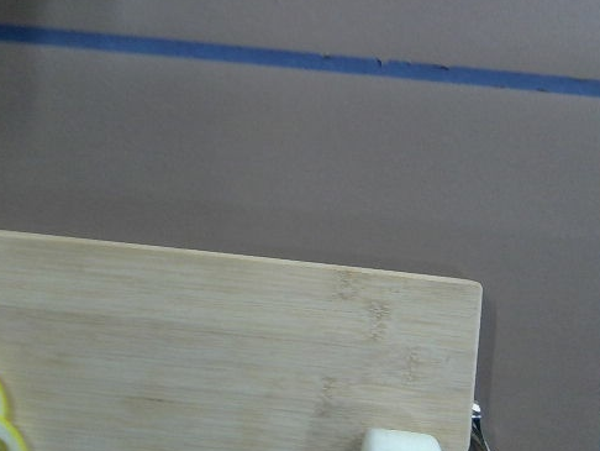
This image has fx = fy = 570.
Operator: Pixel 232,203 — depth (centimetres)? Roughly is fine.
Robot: 31 cm.
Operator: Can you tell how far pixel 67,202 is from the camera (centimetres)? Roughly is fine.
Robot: Approximately 31 cm.
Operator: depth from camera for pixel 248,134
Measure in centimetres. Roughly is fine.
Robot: Depth: 31 cm.
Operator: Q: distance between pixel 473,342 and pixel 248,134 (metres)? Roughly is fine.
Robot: Roughly 0.16 m in a straight line.
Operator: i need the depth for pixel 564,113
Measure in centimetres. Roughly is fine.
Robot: 31 cm from the camera.
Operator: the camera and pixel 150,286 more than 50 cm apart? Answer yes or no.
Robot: No
